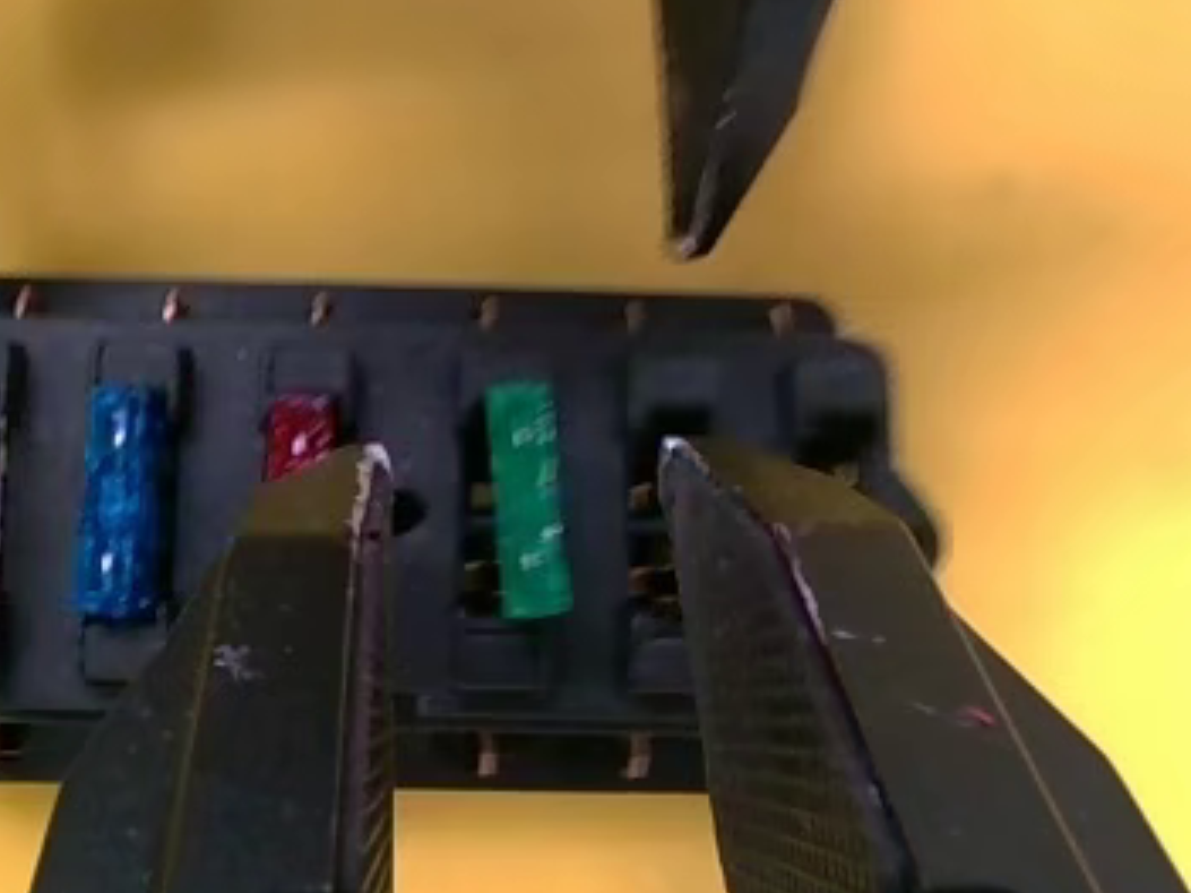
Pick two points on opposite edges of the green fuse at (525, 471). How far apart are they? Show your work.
Actual size ≈ 2.1 cm
Edges: (518, 381), (537, 614)
Apparent size = √((537 - 518)² + (614 - 381)²) = 234 px
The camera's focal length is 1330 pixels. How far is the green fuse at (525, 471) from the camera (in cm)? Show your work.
Distance from the camera = focal length × actual size / apparent size = 1330 × 2.1 / 234 = 11.9 cm
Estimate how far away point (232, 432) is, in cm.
12.2
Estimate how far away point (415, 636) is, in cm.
11.9
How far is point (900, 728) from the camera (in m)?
0.064
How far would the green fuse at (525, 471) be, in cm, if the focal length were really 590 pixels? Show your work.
Distance from the camera = focal length × actual size / apparent size = 590 × 2.1 / 234 = 5.3 cm
